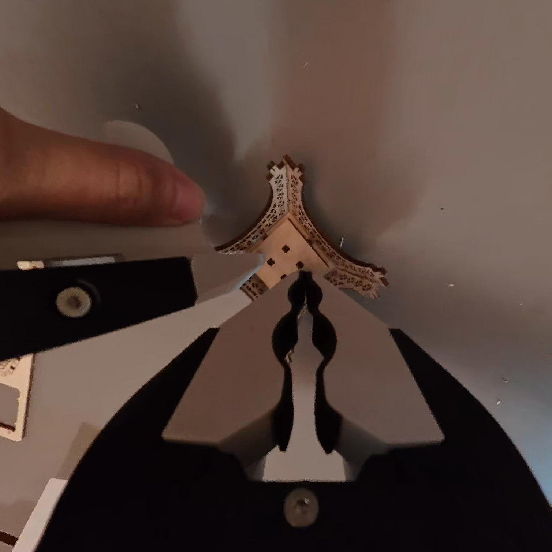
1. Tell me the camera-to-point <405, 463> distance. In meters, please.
0.054 metres
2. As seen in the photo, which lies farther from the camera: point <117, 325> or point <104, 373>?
point <104, 373>
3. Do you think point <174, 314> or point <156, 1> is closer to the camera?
point <156, 1>
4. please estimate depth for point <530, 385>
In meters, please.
0.166 metres
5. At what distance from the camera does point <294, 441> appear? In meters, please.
0.208 metres
